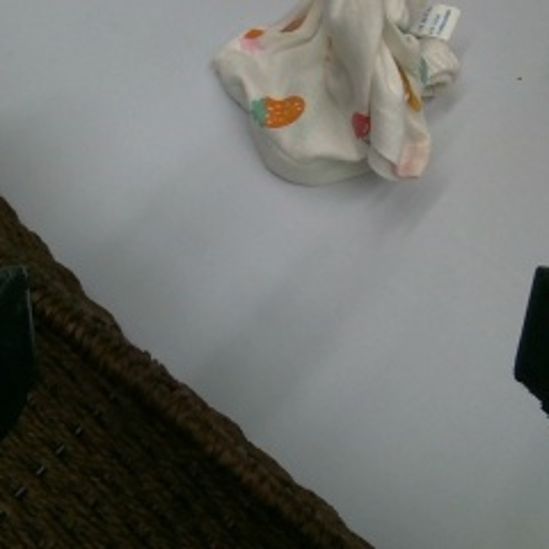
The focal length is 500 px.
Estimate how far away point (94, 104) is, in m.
0.28
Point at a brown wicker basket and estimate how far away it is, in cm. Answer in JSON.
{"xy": [124, 467], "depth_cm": 22.1}
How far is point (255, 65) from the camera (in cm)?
27.7
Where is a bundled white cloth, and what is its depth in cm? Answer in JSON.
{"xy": [330, 74], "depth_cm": 24.2}
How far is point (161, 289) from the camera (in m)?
0.25
